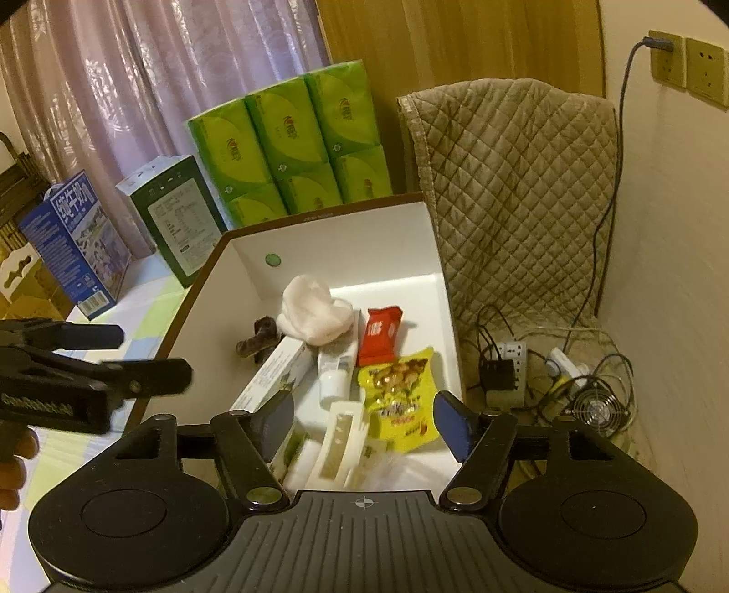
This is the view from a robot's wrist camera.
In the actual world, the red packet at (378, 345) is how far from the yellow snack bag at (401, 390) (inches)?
2.3 inches
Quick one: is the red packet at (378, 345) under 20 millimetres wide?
No
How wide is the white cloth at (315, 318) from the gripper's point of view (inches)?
3.0 inches
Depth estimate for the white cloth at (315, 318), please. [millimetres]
347 millimetres
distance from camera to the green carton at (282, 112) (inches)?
15.1 inches
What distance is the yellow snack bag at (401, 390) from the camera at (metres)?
0.298 metres
